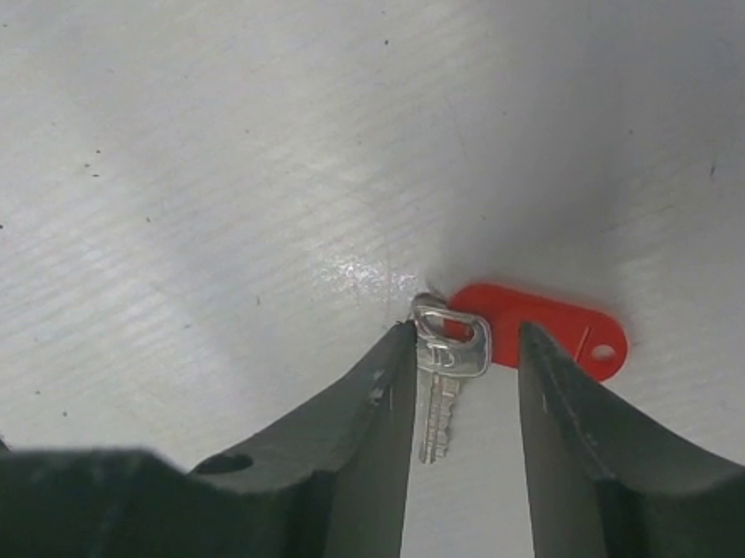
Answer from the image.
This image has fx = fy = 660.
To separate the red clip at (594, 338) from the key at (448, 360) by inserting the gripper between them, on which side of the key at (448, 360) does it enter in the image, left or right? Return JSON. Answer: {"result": "right"}
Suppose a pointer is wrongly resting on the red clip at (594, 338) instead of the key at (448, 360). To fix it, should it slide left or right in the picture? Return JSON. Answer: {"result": "left"}
